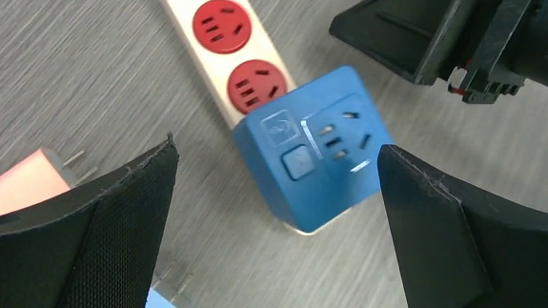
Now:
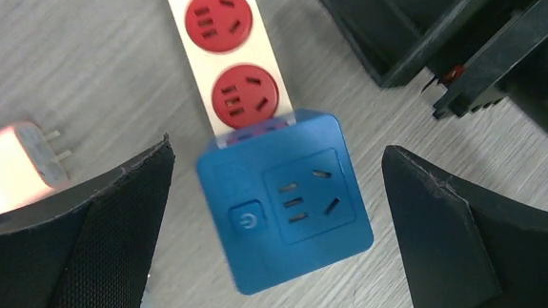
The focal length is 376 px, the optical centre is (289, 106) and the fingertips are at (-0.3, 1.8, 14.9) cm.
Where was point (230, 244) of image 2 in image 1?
[287, 187]
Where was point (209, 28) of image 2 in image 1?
[215, 33]
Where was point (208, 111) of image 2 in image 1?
[225, 105]
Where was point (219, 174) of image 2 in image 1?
[266, 127]
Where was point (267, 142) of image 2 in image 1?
[298, 96]
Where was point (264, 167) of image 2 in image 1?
[302, 116]
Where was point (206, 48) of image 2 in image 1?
[215, 50]
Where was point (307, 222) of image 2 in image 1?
[347, 157]
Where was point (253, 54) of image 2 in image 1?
[258, 51]
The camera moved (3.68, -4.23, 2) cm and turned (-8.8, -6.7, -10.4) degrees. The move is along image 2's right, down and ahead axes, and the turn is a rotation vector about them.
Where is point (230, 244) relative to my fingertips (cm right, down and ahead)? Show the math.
In image 1: (287, 187)
Lens distortion: small
With the camera's turn undone = (287, 187) rotated by (8.8, 6.7, 10.4) degrees = (321, 131)
Shift in y = 131 − 244 = -113 px
Pixels from centre = 131 − 106 = 25 px
Depth = (focal length × move down − pixels from centre × move ahead) / shift = (376 × (-4.23) − 25 × 2) / (-113) = (-1590.48 − 50) / (-113) = -1640.48 / (-113) = 14.5 cm
Right of the camera = (x − centre x) × depth / focal length = (230 − 289) × 14.5 / 376 = -2.3 cm
Down from the camera = (y − centre y) × depth / focal length = (244 − 106) × 14.5 / 376 = 5.3 cm
Offset = (right, down, depth) − fingertips = (-2.3, 5.3, 14.5) − (-0.3, 1.8, 14.9) = (-2.0, 3.5, -0.4) cm
Is that point where the fingertips would close? no
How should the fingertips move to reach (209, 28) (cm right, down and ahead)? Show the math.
In image 1: (215, 33)
Lens distortion: small
With the camera's turn undone = (215, 33) rotated by (8.8, 6.7, 10.4) degrees = (277, -36)
Shift in x = 277 − 209 = 68 px
Pixels from centre = 277 − 289 = -12 px
Depth = (focal length × move right − pixels from centre × move ahead) / shift = (376 × 3.68 − (-12) × 2) / 68 = (1383.68 − (-24)) / 68 = 1407.68 / 68 = 20.7 cm
Right of the camera = (x − centre x) × depth / focal length = (209 − 289) × 20.7 / 376 = -4.4 cm
Down from the camera = (y − centre y) × depth / focal length = (28 − 106) × 20.7 / 376 = -4.3 cm
Offset = (right, down, depth) − fingertips = (-4.4, -4.3, 20.7) − (-0.3, 1.8, 14.9) = (-4.1, -6.1, 5.8) cm
Is that point where the fingertips would close? no
